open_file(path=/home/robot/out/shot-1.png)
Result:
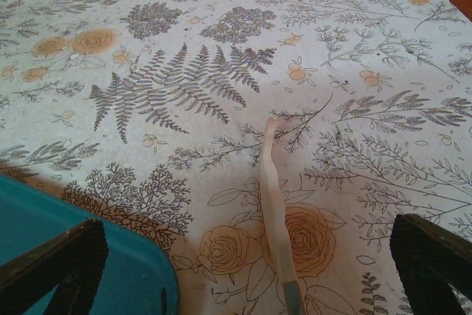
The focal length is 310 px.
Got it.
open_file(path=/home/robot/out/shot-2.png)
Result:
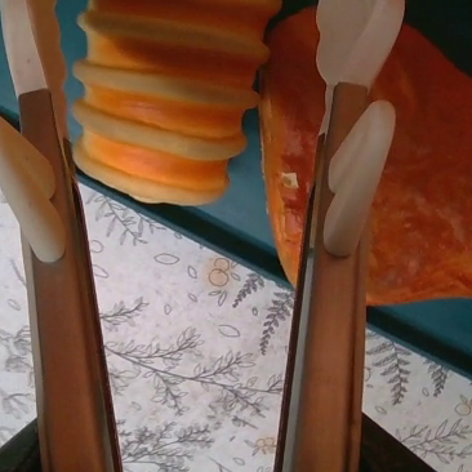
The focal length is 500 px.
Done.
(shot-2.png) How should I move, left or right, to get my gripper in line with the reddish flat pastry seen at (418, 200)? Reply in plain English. Right, that's it.
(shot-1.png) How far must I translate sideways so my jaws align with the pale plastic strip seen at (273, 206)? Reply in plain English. Estimate: 15 millimetres right.
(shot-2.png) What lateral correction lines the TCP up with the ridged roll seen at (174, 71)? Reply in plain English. 6 millimetres left.
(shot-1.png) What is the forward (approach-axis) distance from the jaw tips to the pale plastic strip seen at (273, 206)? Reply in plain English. Looks like 60 millimetres.
